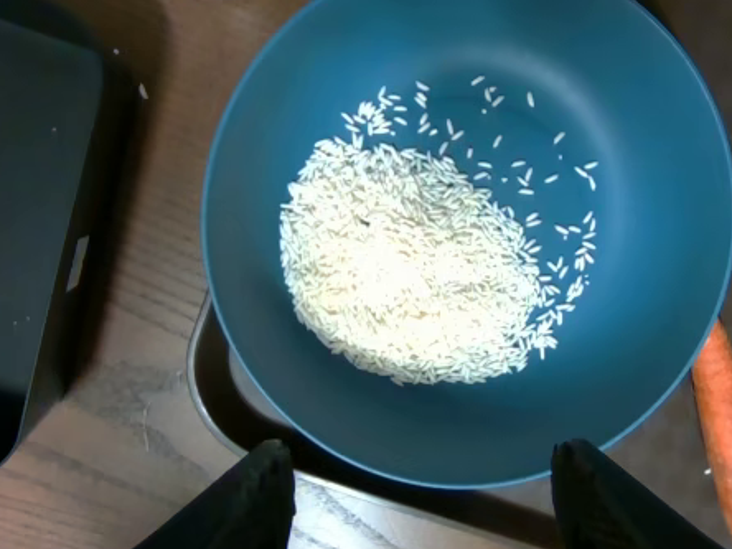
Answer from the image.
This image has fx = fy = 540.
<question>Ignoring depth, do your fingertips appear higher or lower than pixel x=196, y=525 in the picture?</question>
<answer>Higher.</answer>
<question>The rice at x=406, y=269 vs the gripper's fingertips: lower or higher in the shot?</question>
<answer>Higher.</answer>
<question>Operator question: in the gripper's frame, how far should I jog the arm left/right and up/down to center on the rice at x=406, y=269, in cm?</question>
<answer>Left 0.7 centimeters / down 2.8 centimeters.</answer>
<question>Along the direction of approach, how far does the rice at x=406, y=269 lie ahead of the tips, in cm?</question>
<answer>14.3 centimeters.</answer>
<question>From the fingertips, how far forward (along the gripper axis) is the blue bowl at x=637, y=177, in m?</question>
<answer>0.158 meters.</answer>
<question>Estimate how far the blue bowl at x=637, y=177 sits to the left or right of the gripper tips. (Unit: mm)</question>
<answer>Right 93 millimeters.</answer>
